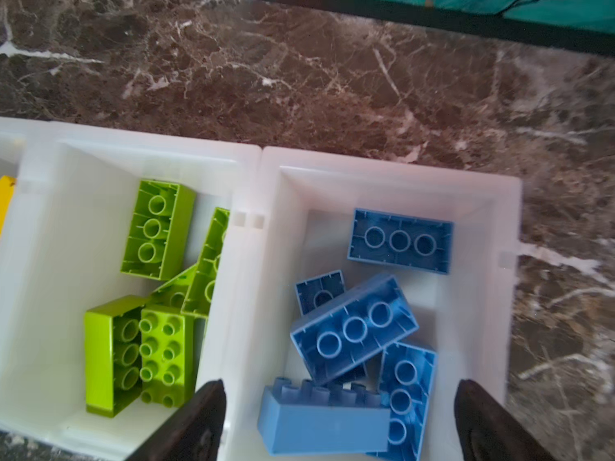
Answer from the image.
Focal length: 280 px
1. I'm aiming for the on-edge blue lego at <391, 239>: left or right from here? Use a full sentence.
The on-edge blue lego at <391, 239> lies to the gripper's right.
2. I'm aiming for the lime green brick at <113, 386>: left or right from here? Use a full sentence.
The lime green brick at <113, 386> lies to the gripper's left.
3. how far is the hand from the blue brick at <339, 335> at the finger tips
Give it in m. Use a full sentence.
Right now, the blue brick at <339, 335> is 0.062 m from the gripper tips.
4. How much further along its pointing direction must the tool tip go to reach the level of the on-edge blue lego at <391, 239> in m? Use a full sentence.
Ignoring sideways offset, the on-edge blue lego at <391, 239> is ahead of the fingertips along the gripper's pointing direction by 0.095 m.
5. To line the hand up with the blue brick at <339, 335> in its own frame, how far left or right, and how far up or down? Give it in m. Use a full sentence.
To center the blue brick at <339, 335> on the tool axis, the gripper moves 0.003 m right and 0.028 m down.
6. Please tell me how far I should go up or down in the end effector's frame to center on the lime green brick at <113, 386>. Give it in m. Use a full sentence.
The up/down offset of the lime green brick at <113, 386> from the tool axis, in the gripper frame, is 0.064 m down.
